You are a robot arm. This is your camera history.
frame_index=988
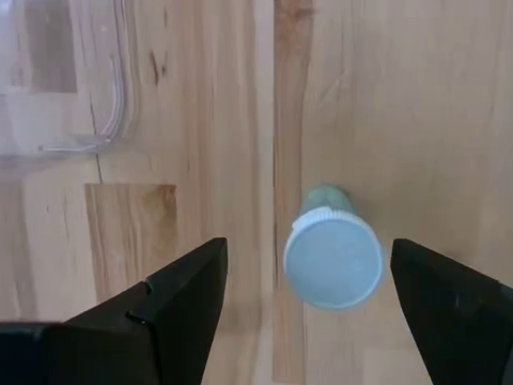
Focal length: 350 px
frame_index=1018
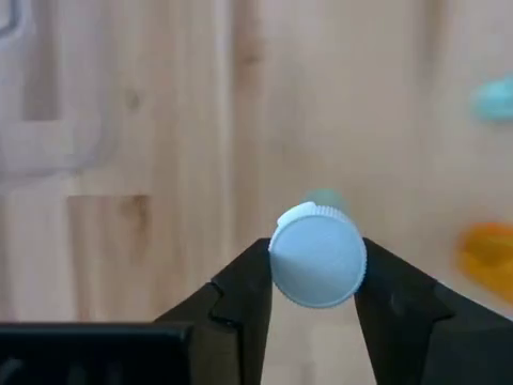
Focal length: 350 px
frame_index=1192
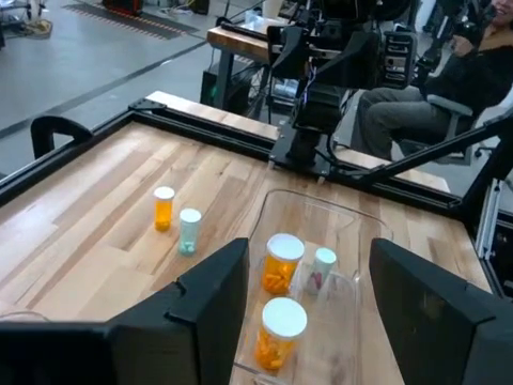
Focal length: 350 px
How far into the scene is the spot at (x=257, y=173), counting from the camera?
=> In this image, the depth of the spot at (x=257, y=173) is roughly 26.8 in.
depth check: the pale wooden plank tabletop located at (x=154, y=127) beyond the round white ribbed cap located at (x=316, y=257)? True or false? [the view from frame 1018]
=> true
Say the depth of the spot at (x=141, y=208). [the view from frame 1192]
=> In camera coordinates, the spot at (x=141, y=208) has a depth of 21.1 in.
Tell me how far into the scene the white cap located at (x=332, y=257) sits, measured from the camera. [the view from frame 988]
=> The camera's distance to the white cap located at (x=332, y=257) comes out to 3.9 in.
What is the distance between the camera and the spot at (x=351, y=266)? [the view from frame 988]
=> The depth at the spot at (x=351, y=266) is 3.9 in.
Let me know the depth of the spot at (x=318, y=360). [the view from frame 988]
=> The z-distance from the camera to the spot at (x=318, y=360) is 6.4 in.
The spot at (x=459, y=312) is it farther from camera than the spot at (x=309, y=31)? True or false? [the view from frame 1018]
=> false
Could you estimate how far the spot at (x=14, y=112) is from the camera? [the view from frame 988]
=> The depth at the spot at (x=14, y=112) is 6.4 in.
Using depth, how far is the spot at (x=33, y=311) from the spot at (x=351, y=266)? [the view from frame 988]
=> The Euclidean distance from the spot at (x=33, y=311) to the spot at (x=351, y=266) measures 6.6 in.
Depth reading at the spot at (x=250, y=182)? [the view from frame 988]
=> The distance from the camera to the spot at (x=250, y=182) is 6.0 in.
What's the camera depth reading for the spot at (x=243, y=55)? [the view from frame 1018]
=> The estimated depth of the spot at (x=243, y=55) from the camera is 7.2 in.
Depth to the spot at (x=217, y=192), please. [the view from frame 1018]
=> The spot at (x=217, y=192) sits 7.5 in from the camera.
